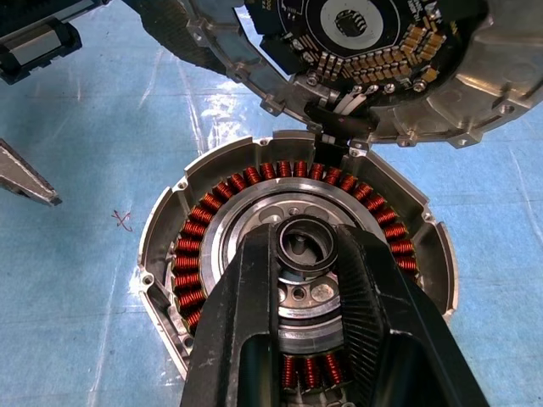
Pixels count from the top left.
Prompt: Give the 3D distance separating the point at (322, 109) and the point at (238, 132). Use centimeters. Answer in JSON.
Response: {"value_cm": 7.4}

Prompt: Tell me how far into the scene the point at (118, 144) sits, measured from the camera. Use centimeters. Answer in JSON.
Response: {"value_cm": 17.0}

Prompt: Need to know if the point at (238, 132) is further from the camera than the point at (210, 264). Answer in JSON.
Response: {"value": true}

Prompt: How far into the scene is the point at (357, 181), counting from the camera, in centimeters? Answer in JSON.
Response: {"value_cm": 12.3}

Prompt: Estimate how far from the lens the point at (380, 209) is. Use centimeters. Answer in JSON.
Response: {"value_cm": 11.4}

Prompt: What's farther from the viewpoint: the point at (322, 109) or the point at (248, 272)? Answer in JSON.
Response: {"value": "point at (322, 109)"}

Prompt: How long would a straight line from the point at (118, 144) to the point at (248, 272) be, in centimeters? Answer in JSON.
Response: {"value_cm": 13.0}

